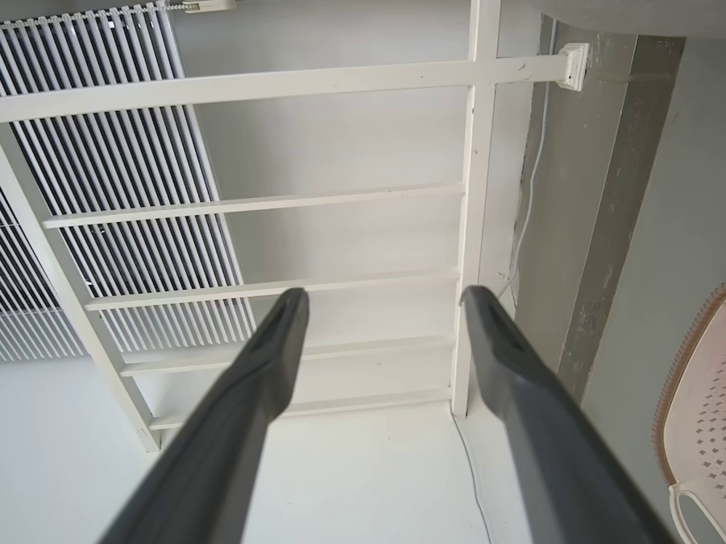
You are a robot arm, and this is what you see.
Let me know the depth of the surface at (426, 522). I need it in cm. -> 103.8
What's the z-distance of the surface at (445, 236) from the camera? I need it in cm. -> 109.0
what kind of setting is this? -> indoors, in a room with pale walls
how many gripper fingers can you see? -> There are two gripper fingers in view.
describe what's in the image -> Two dark, blurry gripper fingers are in front of a white frame with crossbars, with vertical blinds on the left, a pale wall behind and part of a perforated pinkish-white object at the right edge.
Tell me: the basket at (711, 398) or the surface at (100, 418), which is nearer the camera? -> basket at (711, 398)
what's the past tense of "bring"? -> The past tense of "bring" is "brought".
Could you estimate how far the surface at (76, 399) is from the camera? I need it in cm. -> 117.5
